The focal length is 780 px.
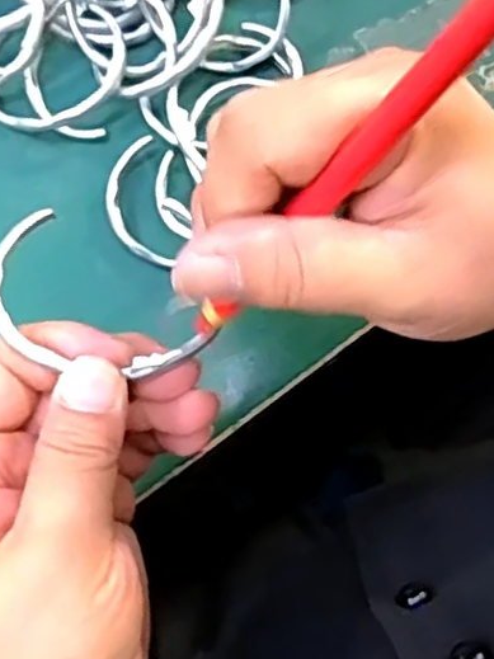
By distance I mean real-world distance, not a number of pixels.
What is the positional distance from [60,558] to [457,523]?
0.478ft

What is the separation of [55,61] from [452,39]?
235 mm

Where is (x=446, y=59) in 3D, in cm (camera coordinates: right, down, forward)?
(3.8, -5.2, 14.4)

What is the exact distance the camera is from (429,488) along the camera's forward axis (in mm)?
321

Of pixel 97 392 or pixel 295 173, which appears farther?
pixel 97 392

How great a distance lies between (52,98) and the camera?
33.2cm

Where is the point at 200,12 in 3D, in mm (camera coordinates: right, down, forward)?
(-19, -127, 306)

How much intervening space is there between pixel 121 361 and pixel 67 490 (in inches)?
1.45

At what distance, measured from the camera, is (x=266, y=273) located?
6.86 inches

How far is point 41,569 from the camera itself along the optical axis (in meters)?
0.189

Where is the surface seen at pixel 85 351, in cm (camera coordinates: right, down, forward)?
(-4.3, 0.5, 21.3)

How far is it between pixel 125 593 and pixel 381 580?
94 mm

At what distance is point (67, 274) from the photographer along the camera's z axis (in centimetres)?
31.8

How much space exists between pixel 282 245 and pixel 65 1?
0.651 ft

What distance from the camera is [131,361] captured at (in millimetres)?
217

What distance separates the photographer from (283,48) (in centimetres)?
31.9

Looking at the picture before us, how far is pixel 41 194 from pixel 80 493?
163 millimetres

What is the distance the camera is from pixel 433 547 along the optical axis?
265 mm

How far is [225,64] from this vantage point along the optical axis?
1.055ft
